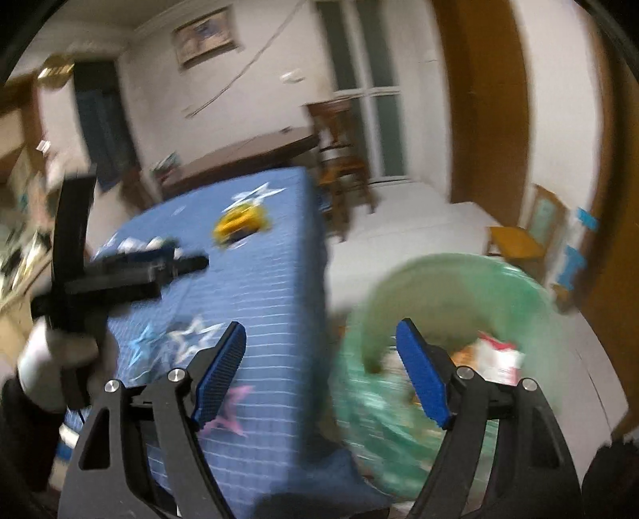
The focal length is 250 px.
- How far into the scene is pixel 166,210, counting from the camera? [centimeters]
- 66.4cm.
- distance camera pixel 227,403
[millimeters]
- Close to 174mm.
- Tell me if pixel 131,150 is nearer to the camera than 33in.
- no
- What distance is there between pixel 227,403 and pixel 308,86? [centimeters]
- Roughly 227.7cm in a straight line.
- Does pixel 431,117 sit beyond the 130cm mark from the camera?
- yes
